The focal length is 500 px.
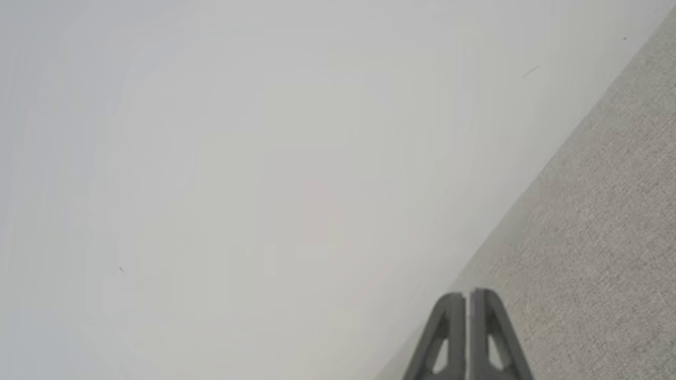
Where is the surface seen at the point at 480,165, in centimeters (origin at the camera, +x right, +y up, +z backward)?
(17.6, 3.3, -61.0)

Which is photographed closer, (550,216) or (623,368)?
(623,368)

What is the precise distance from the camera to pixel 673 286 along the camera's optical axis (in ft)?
0.615

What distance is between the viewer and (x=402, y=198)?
63.6cm

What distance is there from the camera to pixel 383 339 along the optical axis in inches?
27.35

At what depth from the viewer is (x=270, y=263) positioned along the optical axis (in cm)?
66.5

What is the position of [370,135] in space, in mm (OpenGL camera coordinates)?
(40, 65, -611)

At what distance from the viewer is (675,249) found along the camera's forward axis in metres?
0.198

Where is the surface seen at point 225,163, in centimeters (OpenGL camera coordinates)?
(-12.6, 2.9, -63.6)

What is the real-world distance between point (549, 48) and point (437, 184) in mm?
206

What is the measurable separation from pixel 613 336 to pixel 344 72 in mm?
447

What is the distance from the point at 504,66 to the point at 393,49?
12.6cm

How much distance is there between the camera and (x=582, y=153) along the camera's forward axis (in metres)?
0.343

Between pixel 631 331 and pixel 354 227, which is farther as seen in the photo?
pixel 354 227

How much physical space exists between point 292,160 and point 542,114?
303 millimetres

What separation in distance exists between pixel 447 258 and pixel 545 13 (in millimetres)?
321

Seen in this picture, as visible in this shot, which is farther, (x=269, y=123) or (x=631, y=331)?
(x=269, y=123)

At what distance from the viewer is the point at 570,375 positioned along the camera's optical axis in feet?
0.724

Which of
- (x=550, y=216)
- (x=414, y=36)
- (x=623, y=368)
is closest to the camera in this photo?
(x=623, y=368)

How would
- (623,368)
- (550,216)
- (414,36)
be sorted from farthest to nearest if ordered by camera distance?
(414,36) → (550,216) → (623,368)

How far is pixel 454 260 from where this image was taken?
65.5 centimetres

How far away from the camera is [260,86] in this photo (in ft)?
1.984

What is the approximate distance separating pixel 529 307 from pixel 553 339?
5.2 centimetres
